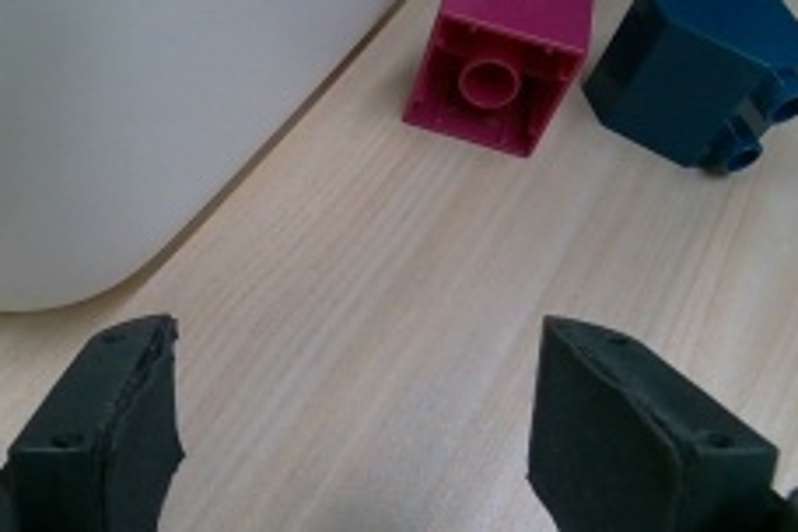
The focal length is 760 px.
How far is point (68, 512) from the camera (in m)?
0.07
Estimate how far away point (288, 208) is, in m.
0.17
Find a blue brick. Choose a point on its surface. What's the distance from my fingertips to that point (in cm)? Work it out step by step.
Where the fingertips would meet: at (358, 390), depth: about 11.4 cm
Blue brick: at (708, 64), depth: about 16.6 cm
Ahead = object depth - fingertip depth = 16.6 - 11.4 = 5.2 cm
Right of the fingertips: about 8.2 cm
Down from the fingertips: about -6.8 cm
Distance = sqrt(ahead^2 + right^2 + down^2) = sqrt(5.2^2 + 8.2^2 + (-6.8)^2) = 11.9 cm
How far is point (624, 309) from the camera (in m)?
0.16
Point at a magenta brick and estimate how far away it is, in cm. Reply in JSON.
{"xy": [498, 57], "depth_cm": 16.0}
